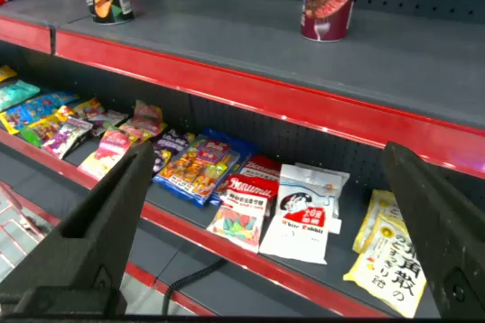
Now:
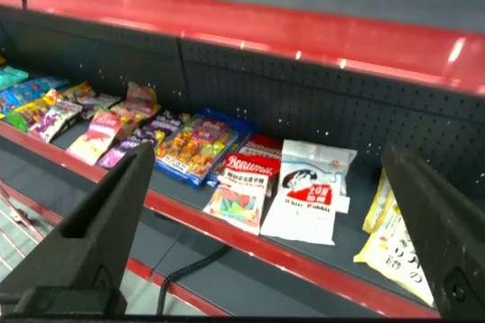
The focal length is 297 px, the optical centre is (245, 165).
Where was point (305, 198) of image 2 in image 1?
[301, 220]
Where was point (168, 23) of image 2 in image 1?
[182, 81]
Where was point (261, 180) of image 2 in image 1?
[260, 202]
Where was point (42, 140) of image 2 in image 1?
[55, 156]
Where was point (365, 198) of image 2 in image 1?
[355, 221]
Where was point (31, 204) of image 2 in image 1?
[39, 211]
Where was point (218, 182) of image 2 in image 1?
[220, 202]
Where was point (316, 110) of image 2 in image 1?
[312, 136]
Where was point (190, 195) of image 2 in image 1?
[194, 214]
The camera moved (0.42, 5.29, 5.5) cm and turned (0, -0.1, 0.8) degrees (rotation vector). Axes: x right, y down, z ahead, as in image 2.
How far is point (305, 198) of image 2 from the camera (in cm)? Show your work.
In image 1: (301, 220)
Lens distortion: small
With the camera's turn undone = (301, 220) rotated by (0, 0.1, -0.8) degrees = (302, 219)
Parallax in y = 219 − 198 = 21 px
Pixels from centre = 219 − 165 = 54 px
Depth = (focal length × move down − pixels from centre × move ahead) ÷ parallax = (297 × 5.29 − 54 × 5.5) ÷ 21 = (1571.13 − 297) ÷ 21 = 1274.13 ÷ 21 = 60.7 cm
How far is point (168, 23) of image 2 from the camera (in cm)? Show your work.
In image 1: (182, 81)
Lens distortion: small
With the camera's turn undone = (182, 81) rotated by (0, 0.1, -0.8) degrees = (181, 82)
Parallax in y = 82 − 23 = 59 px
Pixels from centre = 82 − 165 = -83 px
Depth = (focal length × move down − pixels from centre × move ahead) ÷ parallax = (297 × 5.29 − (-83) × 5.5) ÷ 59 = (1571.13 − (-456.5)) ÷ 59 = 2027.63 ÷ 59 = 34.4 cm
